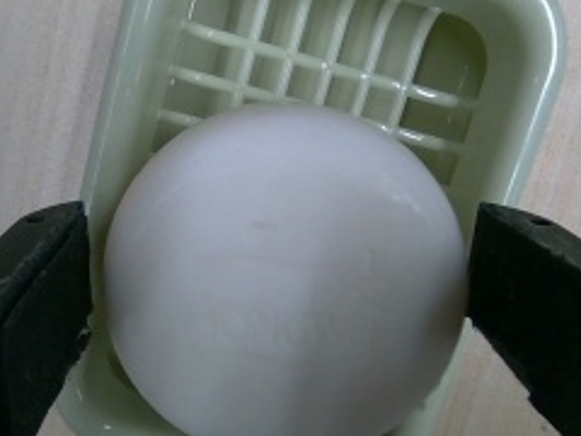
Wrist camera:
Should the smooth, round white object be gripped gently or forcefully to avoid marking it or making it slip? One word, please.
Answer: Gently
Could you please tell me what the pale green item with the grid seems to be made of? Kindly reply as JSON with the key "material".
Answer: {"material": "plastic"}
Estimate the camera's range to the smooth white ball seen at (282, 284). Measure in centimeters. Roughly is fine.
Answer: 7 centimetres
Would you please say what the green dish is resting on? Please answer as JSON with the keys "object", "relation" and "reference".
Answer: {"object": "green dish", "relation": "on", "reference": "light-coloured surface"}
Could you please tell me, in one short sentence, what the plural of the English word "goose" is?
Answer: The plural of "goose" is "geese".
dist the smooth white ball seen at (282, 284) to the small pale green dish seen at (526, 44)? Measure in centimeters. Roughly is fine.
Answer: 7 centimetres
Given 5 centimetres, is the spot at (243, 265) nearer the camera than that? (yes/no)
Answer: no
